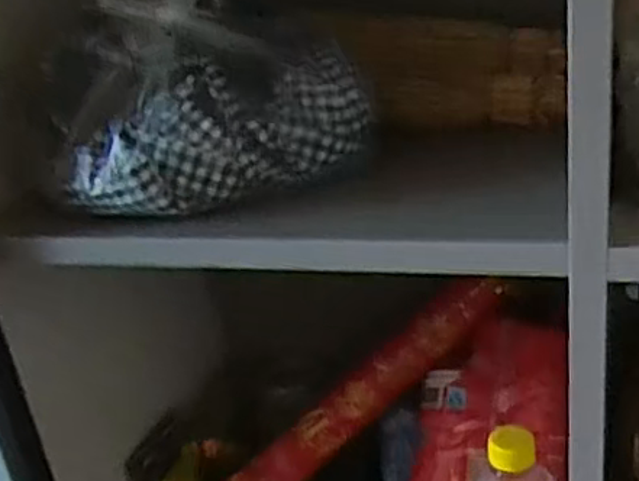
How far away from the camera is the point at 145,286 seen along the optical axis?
831 millimetres

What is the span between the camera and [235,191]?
51.7cm

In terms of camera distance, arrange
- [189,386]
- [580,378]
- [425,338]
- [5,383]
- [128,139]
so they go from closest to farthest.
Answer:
[580,378] → [128,139] → [5,383] → [425,338] → [189,386]

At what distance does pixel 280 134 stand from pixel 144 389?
41.8 cm

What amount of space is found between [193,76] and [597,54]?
0.789 ft

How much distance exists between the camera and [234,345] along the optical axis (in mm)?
907

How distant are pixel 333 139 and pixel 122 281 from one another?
1.189 ft

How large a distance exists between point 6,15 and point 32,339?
0.909 ft

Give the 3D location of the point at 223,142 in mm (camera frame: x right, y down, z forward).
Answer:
(-58, -58, 502)

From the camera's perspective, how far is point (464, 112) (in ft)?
1.97

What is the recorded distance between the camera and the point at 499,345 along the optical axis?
68.5 cm

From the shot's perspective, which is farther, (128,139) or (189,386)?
(189,386)

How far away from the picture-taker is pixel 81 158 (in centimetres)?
51.7

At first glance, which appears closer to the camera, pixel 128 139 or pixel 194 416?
pixel 128 139

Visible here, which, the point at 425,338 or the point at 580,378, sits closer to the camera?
the point at 580,378

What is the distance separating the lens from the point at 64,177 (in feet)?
1.74

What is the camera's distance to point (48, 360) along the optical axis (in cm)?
74.3

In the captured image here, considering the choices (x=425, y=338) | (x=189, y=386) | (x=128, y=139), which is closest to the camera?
(x=128, y=139)

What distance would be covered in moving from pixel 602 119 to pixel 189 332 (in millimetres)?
581

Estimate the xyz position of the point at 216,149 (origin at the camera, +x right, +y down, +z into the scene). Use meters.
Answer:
(-0.062, -0.054, 0.504)

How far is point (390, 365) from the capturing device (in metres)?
0.76

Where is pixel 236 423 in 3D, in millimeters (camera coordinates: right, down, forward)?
(-92, 205, 911)

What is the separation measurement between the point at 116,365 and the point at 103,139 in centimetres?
35.7
